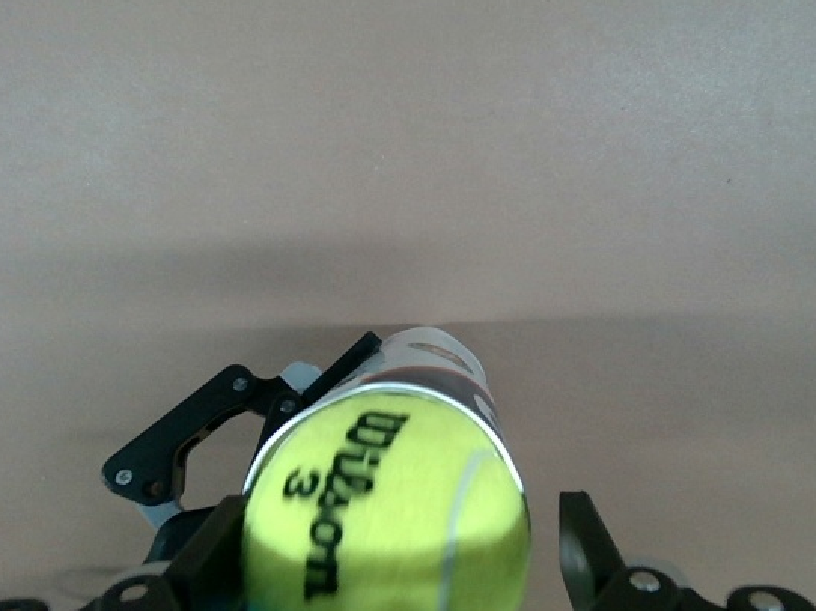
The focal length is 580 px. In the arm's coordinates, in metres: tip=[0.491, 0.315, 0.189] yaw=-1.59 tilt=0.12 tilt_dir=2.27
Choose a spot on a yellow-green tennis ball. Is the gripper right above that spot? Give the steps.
Yellow-green tennis ball: at (387, 536)
Spot straight below the gripper: (407, 509)
Offset right in the picture: about 0.001 m
Offset up in the picture: about 0.016 m, ignoring height (the point only appears below the landing spot because of the viewpoint)
Picture right, in the arm's axes = (cos(yaw), sin(yaw)) = (cos(-1.59), sin(-1.59)) = (-0.019, -1.000)
Picture up, in the arm's axes = (-sin(yaw), cos(yaw)) = (1.000, -0.019)
Move = offset right * picture right + offset up * picture up = 0.001 * (-0.019, -1.000) + 0.016 * (1.000, -0.019) = (0.016, -0.001) m
Target = tip + move = (0.491, 0.315) + (0.016, -0.001) = (0.507, 0.314) m
Length of the move = sqrt(0.016^2 + (-0.001)^2) = 0.016 m
Lined up (within 0.02 m)? 0.016 < 0.02, so yes
